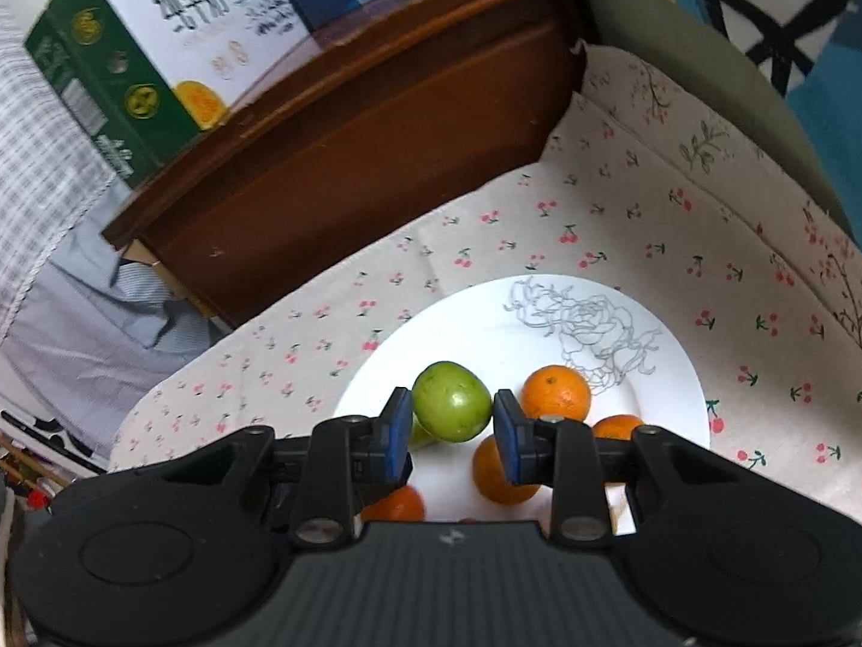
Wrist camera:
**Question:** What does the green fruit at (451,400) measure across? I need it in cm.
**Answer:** 2.8 cm

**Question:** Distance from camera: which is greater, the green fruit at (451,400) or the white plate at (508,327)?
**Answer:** The white plate

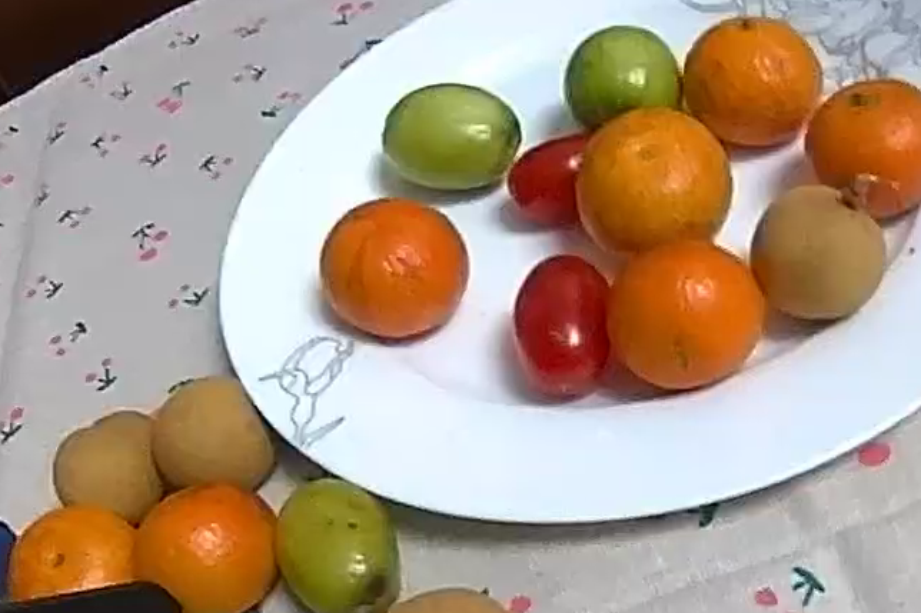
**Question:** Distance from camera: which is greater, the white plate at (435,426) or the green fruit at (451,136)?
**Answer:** The green fruit

